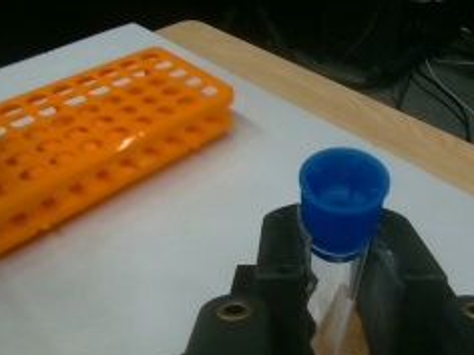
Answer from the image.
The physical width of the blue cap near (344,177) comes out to 0.5 inches.
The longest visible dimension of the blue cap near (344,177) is 0.7 inches.
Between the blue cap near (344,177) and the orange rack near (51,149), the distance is 12.7 inches.
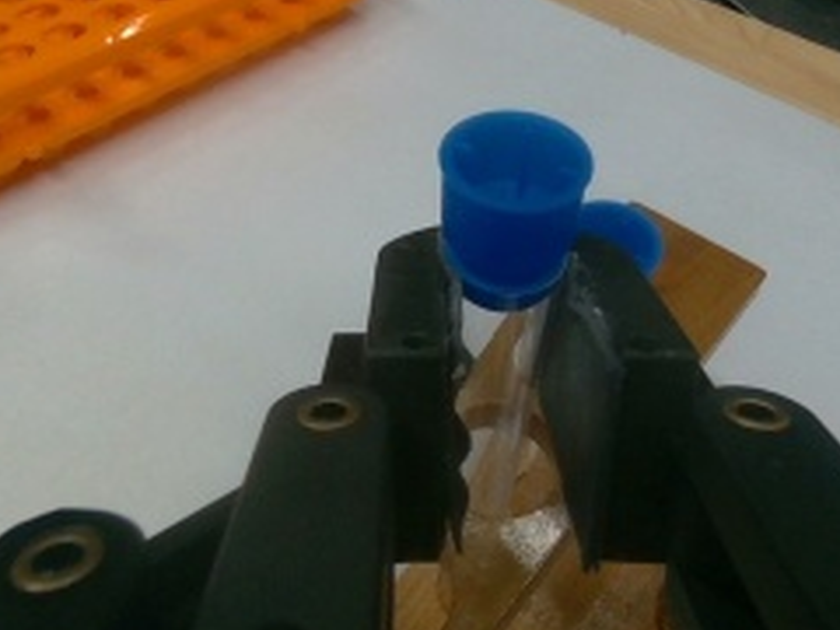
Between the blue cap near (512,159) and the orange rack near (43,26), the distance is 11.5 inches.
